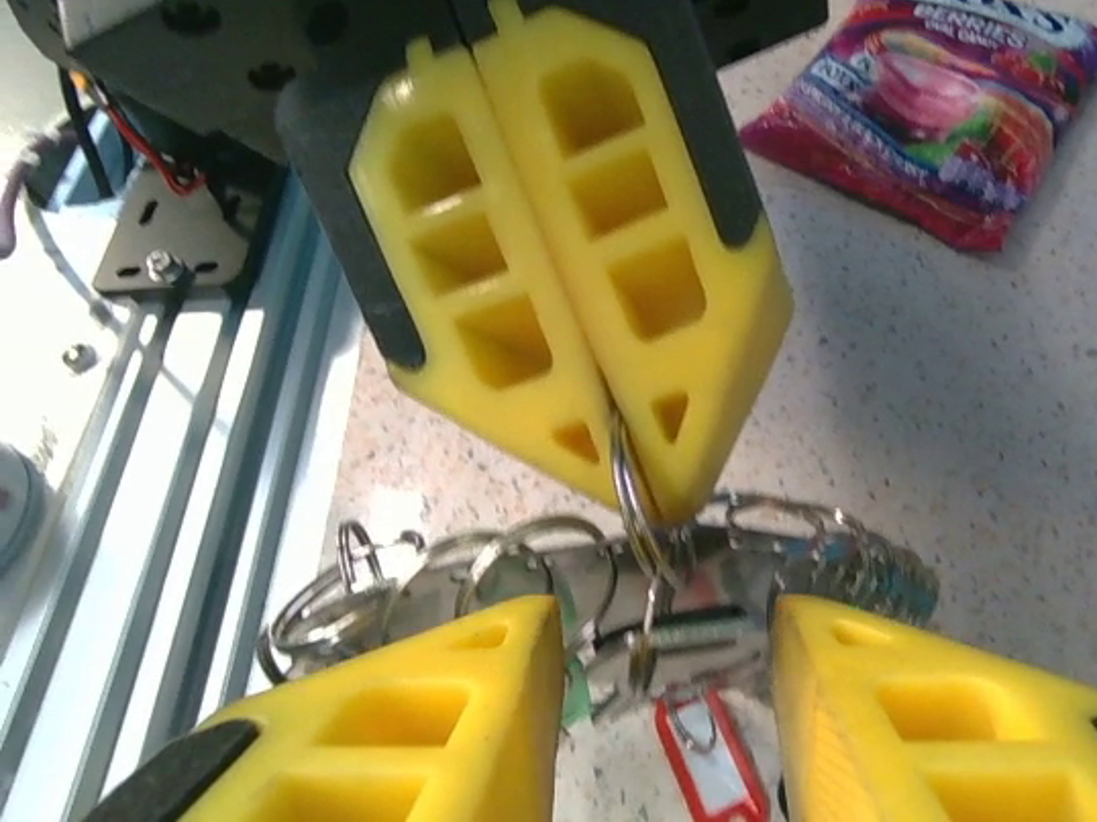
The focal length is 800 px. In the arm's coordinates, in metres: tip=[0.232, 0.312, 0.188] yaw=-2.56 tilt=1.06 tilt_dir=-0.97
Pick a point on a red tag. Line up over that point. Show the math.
Red tag: pixel (704, 751)
Going straight down, the gripper lands at: (682, 786)
Gap right in the picture: about 0.007 m
Gap up in the picture: about 0.009 m
Picture right, in the arm's axes = (cos(yaw), sin(yaw)) = (cos(-2.56), sin(-2.56)) = (-0.836, -0.549)
Picture up, in the arm's axes = (-sin(yaw), cos(yaw)) = (0.549, -0.836)
Move = gap right * picture right + gap up * picture up = 0.007 * (-0.836, -0.549) + 0.009 * (0.549, -0.836) = (-0.001, -0.011) m
New position = tip + move = (0.232, 0.312) + (-0.001, -0.011) = (0.231, 0.301) m
Length of the move = sqrt((-0.001)^2 + (-0.011)^2) = 0.011 m
Lined up before the move (within 0.02 m)? 0.011 < 0.02, so yes
